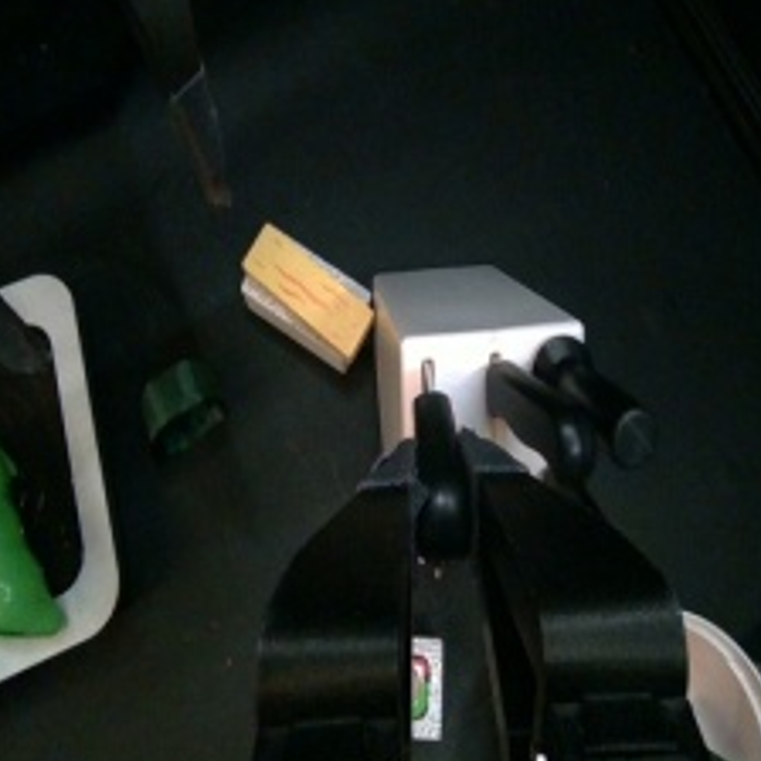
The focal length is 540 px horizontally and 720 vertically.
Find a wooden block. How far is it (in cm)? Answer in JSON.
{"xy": [310, 293], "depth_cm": 30.3}
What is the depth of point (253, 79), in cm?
37.0
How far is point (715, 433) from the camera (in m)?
0.339
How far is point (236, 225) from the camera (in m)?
0.344
